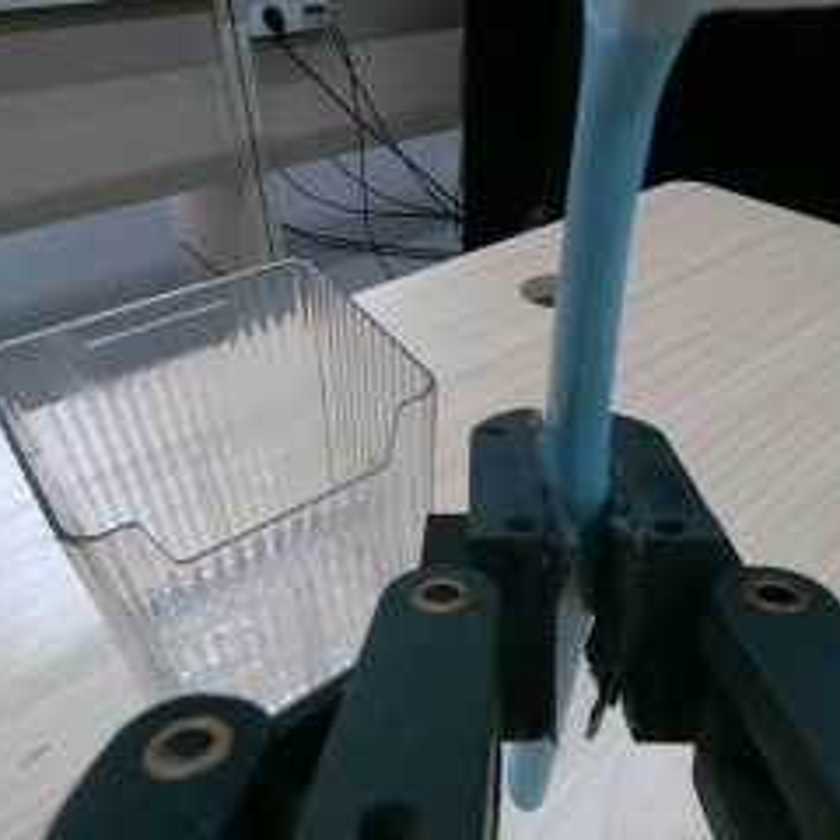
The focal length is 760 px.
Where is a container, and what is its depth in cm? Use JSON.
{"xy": [215, 411], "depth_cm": 27.7}
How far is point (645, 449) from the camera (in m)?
0.098
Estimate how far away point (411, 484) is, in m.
0.240
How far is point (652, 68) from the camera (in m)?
0.067
